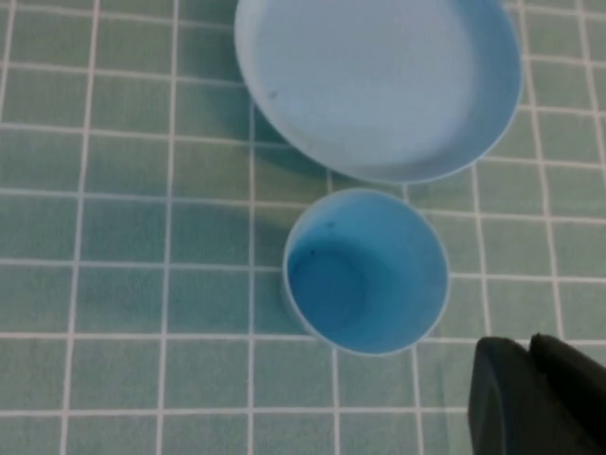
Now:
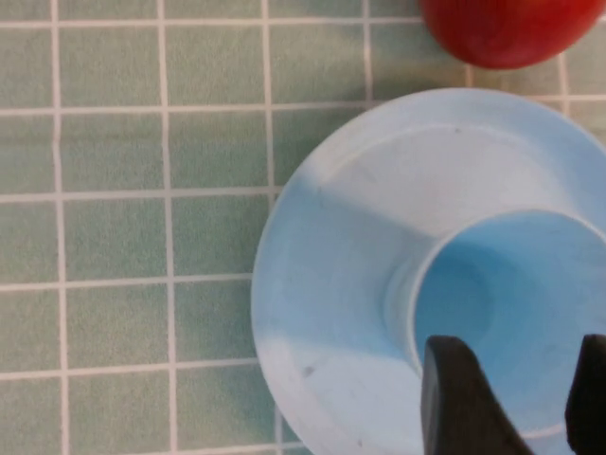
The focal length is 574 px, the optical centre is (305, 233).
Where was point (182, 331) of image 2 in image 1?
[181, 74]
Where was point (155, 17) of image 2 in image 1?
out of view
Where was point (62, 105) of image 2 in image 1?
out of view
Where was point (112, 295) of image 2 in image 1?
[130, 41]
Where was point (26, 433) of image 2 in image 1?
[53, 129]
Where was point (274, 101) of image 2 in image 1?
out of view
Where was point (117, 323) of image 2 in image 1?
[133, 62]
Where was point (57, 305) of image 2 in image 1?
[88, 43]
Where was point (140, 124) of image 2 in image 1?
out of view
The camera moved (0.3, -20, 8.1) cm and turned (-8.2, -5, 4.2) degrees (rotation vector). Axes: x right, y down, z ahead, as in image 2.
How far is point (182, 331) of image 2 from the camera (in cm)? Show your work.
Match in image 1: (181, 74)
Lens distortion: small
Without the rotation = (181, 74) rotated by (8.2, 5, -4.2) degrees = (213, -7)
Parallax in y = -7 - 331 = -338 px
Pixels from centre = -7 - 233 = -240 px
Depth = (focal length * move down - pixels from centre * move ahead) / parallax = (574 * (-20) - (-240) * 8.1) / (-338) = (-11480 - (-1944)) / (-338) = -9536 / (-338) = 28.2 cm
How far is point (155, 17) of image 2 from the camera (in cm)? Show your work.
Match in image 1: out of view, so can't triangulate
Depth by eye ≈ 29.4 cm
